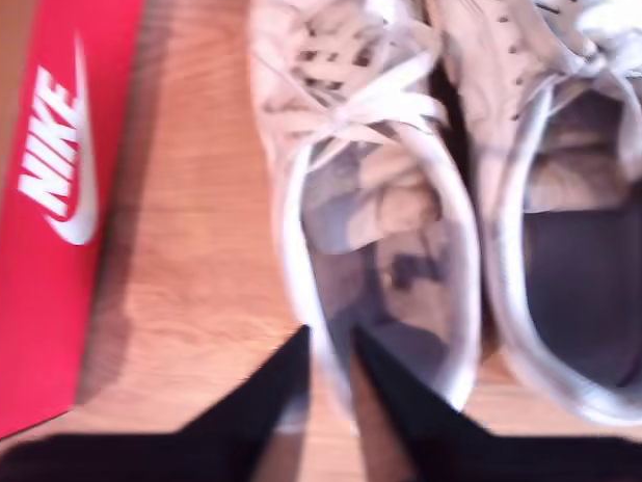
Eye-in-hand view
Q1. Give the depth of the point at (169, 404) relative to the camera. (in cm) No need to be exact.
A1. Approximately 30 cm.

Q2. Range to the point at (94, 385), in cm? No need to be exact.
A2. It's roughly 31 cm from the lens.

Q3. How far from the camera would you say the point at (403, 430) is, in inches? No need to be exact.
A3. 3 in.

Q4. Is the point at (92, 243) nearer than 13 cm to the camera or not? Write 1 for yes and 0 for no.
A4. 0

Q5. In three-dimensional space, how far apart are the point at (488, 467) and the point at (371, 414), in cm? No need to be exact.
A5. Close to 5 cm.

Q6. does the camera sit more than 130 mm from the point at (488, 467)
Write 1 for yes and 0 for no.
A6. 0

